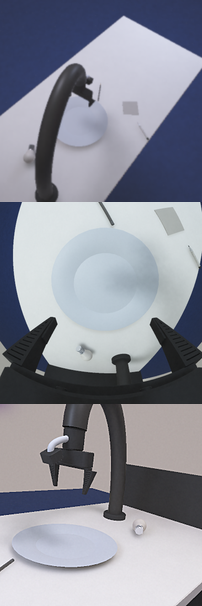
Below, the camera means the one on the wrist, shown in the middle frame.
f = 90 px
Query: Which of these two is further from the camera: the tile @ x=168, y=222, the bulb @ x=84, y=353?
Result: the bulb
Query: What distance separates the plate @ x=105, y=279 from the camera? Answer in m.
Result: 0.213 m
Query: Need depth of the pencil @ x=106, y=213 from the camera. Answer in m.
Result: 0.137 m
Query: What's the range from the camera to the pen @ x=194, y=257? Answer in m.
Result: 0.158 m
